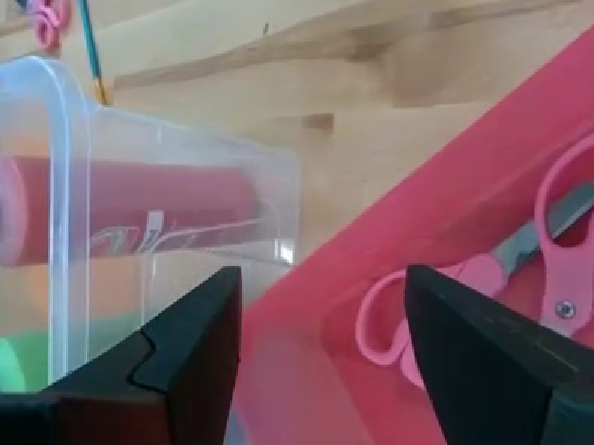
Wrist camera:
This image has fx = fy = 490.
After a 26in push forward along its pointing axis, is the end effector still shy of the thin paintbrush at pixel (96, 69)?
No.
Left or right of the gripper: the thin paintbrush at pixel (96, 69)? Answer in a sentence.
Relative to the end effector, the thin paintbrush at pixel (96, 69) falls on the left.
